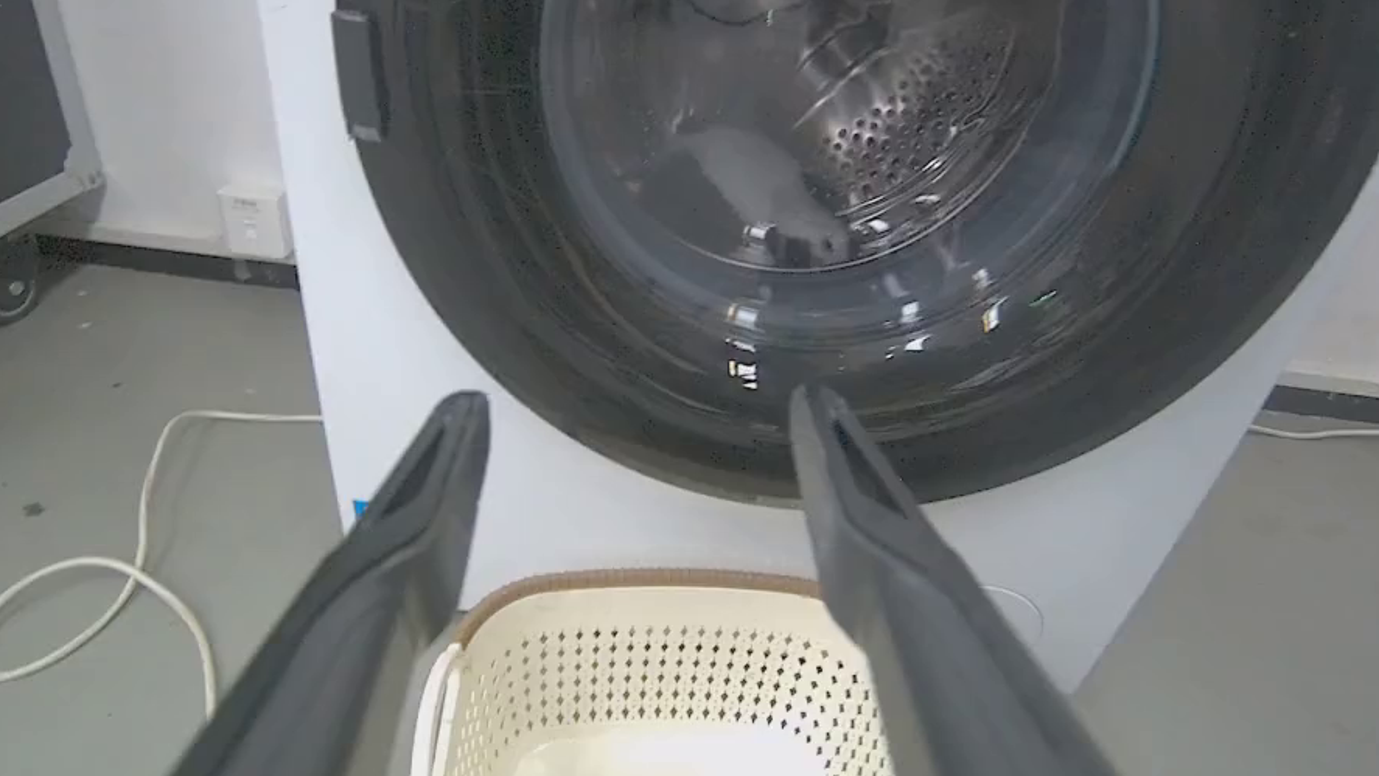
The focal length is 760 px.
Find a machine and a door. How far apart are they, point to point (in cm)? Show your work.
Machine: pixel (639, 403), depth ≈ 45.9 cm
Door: pixel (871, 134), depth ≈ 44.1 cm
Difference across the image ≈ 20.8 cm
Depth difference = 45.9 - 44.1 = 1.8 cm
Total distance = √(difference across the image² + depth difference²) = √(20.8² + 1.8²) = 20.9 cm
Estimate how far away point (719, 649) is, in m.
0.567
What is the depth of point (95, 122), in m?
1.047
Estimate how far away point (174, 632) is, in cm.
64.1
